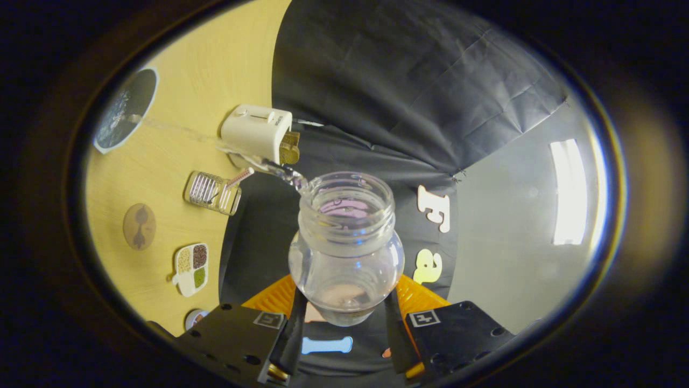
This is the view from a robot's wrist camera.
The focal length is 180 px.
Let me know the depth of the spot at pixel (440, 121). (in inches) 31.3 in
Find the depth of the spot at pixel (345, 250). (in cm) 7.5 cm
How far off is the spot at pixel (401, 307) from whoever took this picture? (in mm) 81 mm
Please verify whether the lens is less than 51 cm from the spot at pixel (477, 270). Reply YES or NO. NO
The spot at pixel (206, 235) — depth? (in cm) 37.4 cm
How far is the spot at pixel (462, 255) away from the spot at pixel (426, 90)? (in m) 1.288 m
